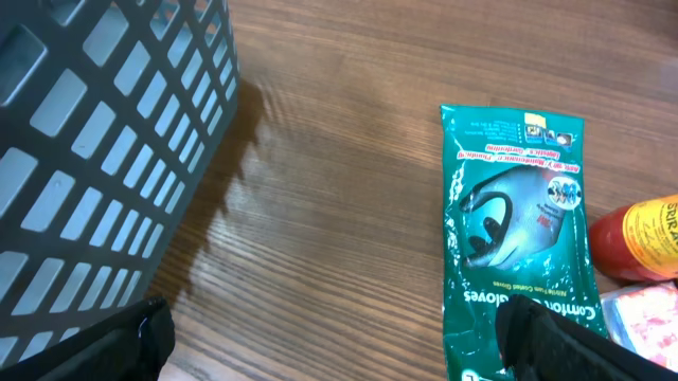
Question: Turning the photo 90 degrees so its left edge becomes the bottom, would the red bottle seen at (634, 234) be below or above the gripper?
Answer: Above.

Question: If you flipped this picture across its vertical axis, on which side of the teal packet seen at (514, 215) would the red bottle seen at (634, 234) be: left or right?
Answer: Left.

